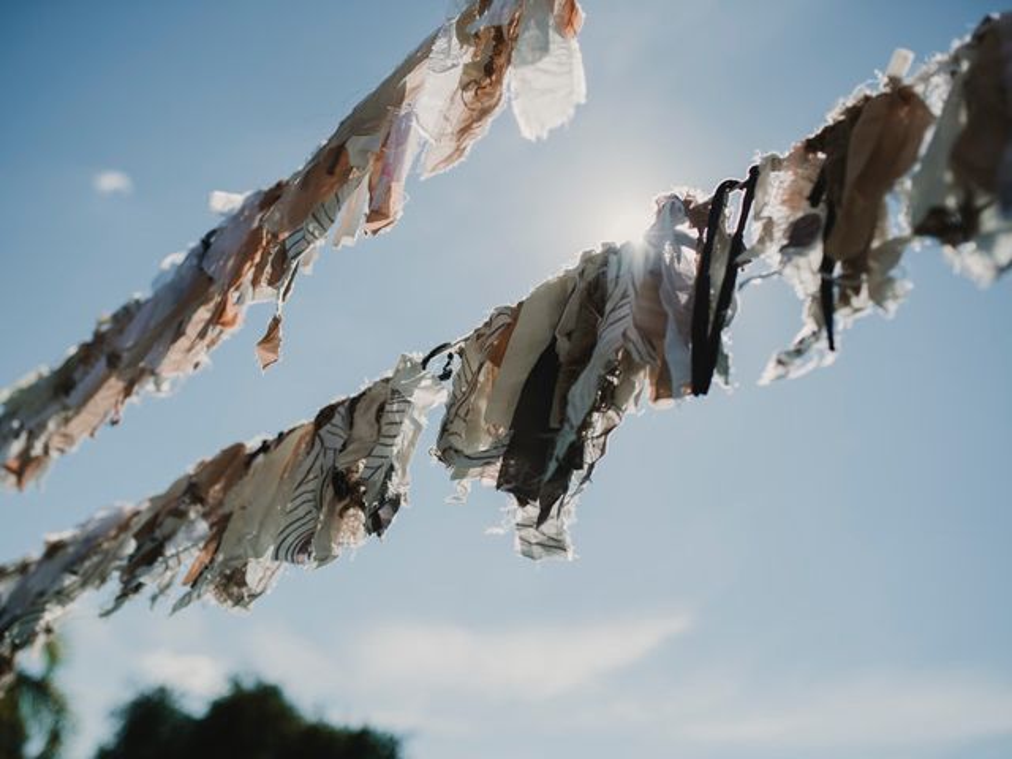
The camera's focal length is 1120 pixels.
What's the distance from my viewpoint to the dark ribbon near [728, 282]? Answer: It's about 89 centimetres away.
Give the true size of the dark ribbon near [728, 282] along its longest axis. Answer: I make the dark ribbon near [728, 282] about 18 centimetres.
